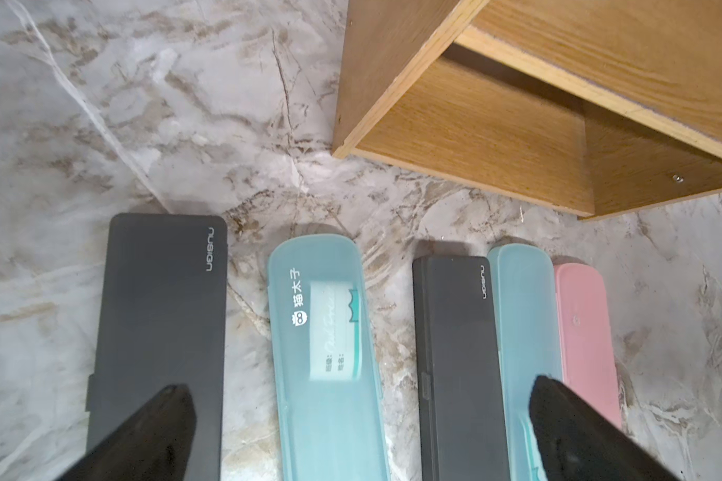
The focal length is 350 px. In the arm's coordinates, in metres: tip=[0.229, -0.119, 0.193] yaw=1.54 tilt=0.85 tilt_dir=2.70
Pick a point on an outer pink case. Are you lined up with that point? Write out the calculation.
Outer pink case: at (582, 298)
Going straight down, the gripper lands at: (261, 346)
Error right in the image ≈ 0.321 m
Error up in the image ≈ 0.034 m
Image right, in the arm's axes = (cos(yaw), sin(yaw)) = (cos(1.54), sin(1.54)) = (0.031, 1.000)
Image up, in the arm's axes = (-sin(yaw), cos(yaw)) = (-1.000, 0.031)
Move = error right × image right + error up × image up = 0.321 × (0.031, 1.000) + 0.034 × (-1.000, 0.031) = (-0.024, 0.322) m
Target = tip + move = (0.229, -0.119) + (-0.024, 0.322) = (0.205, 0.203) m
Distance to move = √((-0.024)² + 0.322²) = 0.323 m
Lined up (within 0.02 m)? 0.323 ≥ 0.02, so no
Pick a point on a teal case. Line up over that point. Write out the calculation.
Teal case: at (335, 465)
Going straight down, the gripper lands at: (261, 346)
Error right in the image ≈ 0.052 m
Error up in the image ≈ -0.072 m
Image right, in the arm's axes = (cos(yaw), sin(yaw)) = (cos(1.54), sin(1.54)) = (0.031, 1.000)
Image up, in the arm's axes = (-sin(yaw), cos(yaw)) = (-1.000, 0.031)
Move = error right × image right + error up × image up = 0.052 × (0.031, 1.000) + (-0.072) × (-1.000, 0.031) = (0.074, 0.050) m
Target = tip + move = (0.229, -0.119) + (0.074, 0.050) = (0.303, -0.069) m
Distance to move = √(0.074² + 0.050²) = 0.089 m
Lined up to begin with (within 0.02 m)? 0.089 ≥ 0.02, so no
